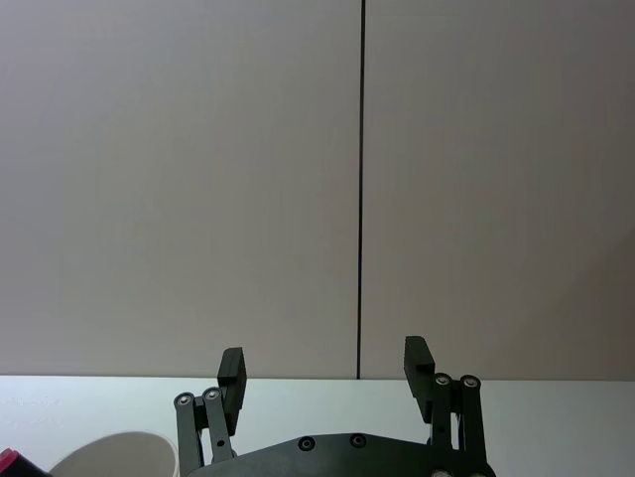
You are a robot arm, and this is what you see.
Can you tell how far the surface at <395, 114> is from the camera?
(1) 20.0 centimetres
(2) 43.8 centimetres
2
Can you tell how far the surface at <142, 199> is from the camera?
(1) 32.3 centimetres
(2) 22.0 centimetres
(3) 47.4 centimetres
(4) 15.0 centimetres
3
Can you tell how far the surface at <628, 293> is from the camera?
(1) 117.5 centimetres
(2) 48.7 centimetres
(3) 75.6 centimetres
2
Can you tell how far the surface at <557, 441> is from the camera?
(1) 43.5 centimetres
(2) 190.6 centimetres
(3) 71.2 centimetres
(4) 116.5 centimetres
1
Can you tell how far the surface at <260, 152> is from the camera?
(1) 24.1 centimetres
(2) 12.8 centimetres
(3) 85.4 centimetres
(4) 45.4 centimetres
4
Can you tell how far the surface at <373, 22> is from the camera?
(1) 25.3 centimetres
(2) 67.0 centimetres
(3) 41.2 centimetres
3
